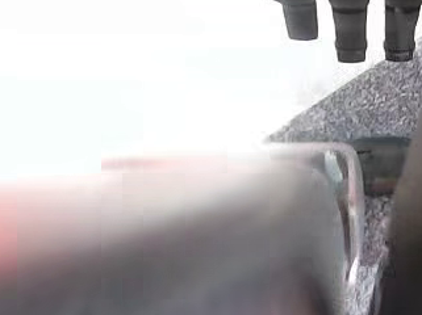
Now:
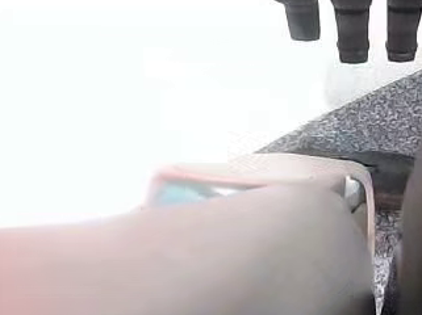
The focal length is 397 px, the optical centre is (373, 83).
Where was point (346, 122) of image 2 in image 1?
[333, 111]
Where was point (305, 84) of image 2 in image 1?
[286, 79]
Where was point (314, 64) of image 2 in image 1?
[293, 57]
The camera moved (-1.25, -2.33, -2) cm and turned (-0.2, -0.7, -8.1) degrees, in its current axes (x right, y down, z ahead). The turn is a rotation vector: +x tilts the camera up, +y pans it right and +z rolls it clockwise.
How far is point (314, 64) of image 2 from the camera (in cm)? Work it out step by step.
Same point in image 1: (293, 57)
Lens distortion: small
Without the rotation = (293, 57) rotated by (0.2, 0.7, 8.1) degrees = (303, 45)
Disparity in y = 45 - 64 = -19 px
Pixels from centre = 45 - 83 = -38 px
Depth = (focal length × move down - pixels from centre × move ahead) / disparity = (397 × (-2.33) - (-38) × (-2)) / (-19) = (-925.01 - 76) / (-19) = -1001.01 / (-19) = 52.7 cm
